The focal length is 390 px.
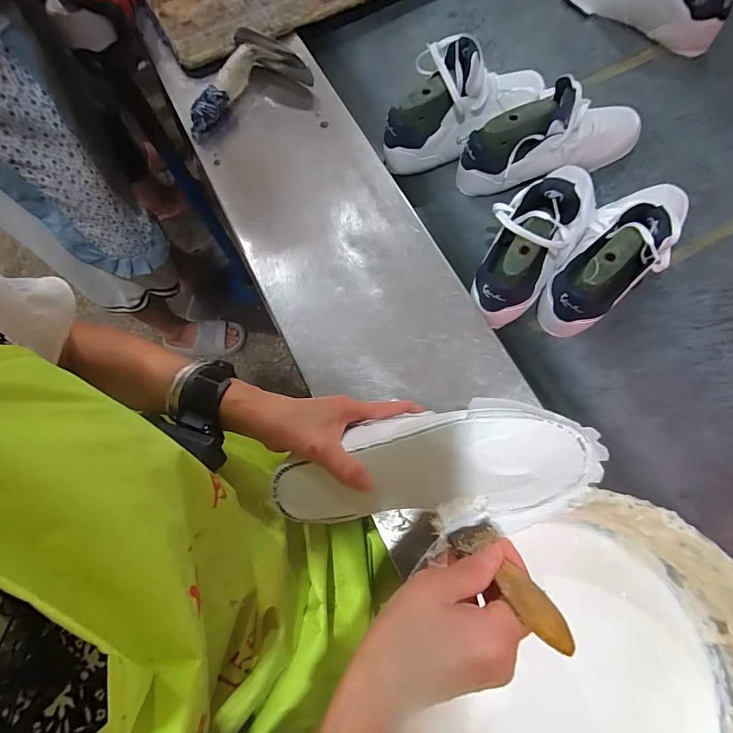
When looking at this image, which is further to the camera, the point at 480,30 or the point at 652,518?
the point at 480,30

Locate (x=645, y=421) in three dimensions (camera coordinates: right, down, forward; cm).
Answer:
(34.6, 7.1, 48.0)

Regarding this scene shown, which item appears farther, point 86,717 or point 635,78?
point 635,78

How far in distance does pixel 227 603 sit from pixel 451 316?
0.39m

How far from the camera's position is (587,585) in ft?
1.22

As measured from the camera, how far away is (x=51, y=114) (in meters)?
0.57

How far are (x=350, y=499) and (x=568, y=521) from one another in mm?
224

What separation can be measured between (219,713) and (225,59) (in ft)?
2.76

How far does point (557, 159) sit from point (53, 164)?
0.74 metres

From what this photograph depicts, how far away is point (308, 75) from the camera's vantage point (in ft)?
2.08

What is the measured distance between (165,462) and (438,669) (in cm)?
19.1

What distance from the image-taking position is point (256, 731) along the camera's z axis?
336mm

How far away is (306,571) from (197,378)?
0.23 metres

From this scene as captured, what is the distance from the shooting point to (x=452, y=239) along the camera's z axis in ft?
1.98

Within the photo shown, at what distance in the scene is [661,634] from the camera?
0.35 m

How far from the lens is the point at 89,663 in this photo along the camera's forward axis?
0.563 feet

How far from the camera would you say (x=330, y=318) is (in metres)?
0.52

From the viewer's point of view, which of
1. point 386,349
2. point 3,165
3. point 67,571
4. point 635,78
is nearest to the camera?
point 67,571

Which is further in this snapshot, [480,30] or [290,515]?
[480,30]

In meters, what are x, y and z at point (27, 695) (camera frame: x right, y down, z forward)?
(-0.137, 0.133, 0.150)

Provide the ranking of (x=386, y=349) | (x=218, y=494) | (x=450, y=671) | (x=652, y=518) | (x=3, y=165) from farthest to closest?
1. (x=3, y=165)
2. (x=386, y=349)
3. (x=652, y=518)
4. (x=218, y=494)
5. (x=450, y=671)

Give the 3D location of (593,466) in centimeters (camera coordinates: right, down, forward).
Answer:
(18.3, 8.2, 30.9)

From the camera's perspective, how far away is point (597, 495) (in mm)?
341
